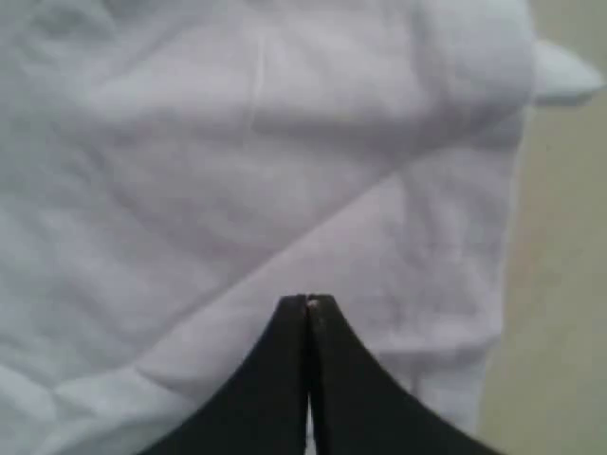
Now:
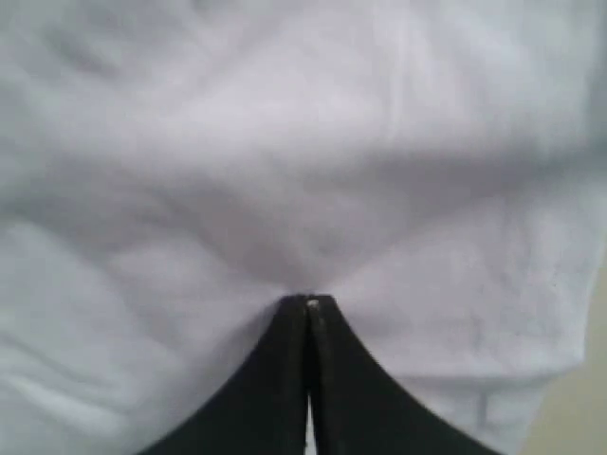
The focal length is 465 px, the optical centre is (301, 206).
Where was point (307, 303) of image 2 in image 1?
on the gripper
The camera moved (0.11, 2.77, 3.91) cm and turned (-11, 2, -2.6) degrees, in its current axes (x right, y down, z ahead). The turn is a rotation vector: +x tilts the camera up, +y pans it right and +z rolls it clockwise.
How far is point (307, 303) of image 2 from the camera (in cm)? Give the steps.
Match in image 1: it moves with the camera, so can't triangulate
Estimated depth ≈ 11.0 cm
